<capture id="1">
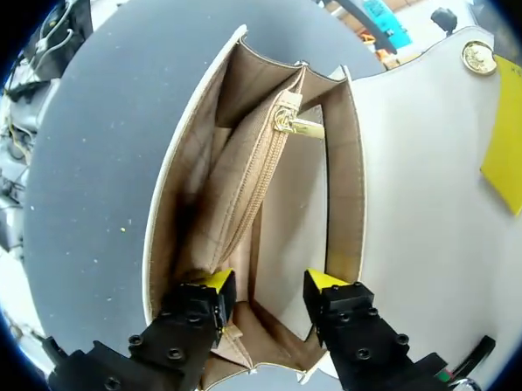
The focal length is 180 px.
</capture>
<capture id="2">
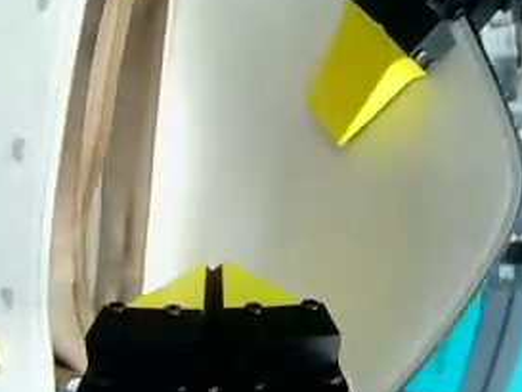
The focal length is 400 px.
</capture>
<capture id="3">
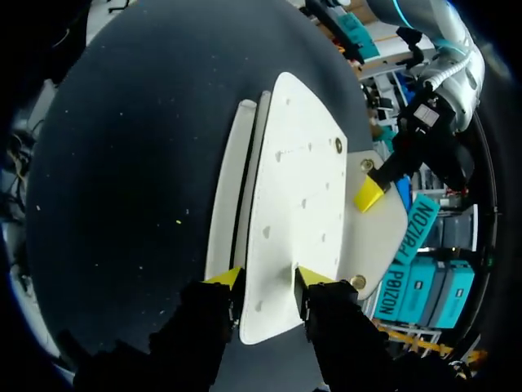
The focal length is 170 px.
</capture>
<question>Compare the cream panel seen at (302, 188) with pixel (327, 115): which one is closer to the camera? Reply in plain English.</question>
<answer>the cream panel seen at (302, 188)</answer>
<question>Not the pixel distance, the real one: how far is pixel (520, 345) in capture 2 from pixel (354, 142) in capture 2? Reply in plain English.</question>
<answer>About 99.9 cm, straight-line.</answer>
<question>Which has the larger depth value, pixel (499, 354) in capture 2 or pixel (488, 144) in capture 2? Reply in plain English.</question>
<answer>Pixel (499, 354) in capture 2 sits farther back.</answer>
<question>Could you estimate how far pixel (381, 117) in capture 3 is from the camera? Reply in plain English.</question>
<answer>Its depth is about 209.4 cm.</answer>
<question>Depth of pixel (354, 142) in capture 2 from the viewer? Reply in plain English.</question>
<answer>Pixel (354, 142) in capture 2 sits about 12.1 cm away.</answer>
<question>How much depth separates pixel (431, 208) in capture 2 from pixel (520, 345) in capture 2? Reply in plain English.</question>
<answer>Pixel (520, 345) in capture 2 is farther by 68.8 cm.</answer>
